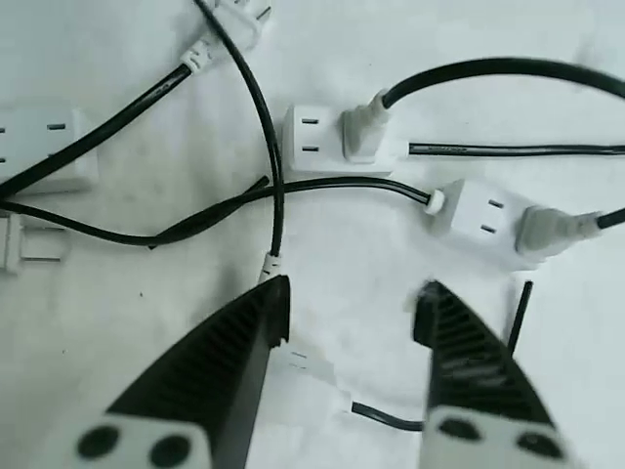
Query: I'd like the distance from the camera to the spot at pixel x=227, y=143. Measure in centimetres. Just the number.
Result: 19.7
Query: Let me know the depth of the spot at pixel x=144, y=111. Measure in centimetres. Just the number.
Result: 19.4
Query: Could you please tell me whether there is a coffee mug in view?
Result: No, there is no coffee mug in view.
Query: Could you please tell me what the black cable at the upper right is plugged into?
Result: The black cable at the upper right is plugged into a white outlet block by its white plug.
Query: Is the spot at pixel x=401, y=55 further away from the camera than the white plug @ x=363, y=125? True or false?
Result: True
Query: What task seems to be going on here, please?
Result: Handling power plugs and extension cords
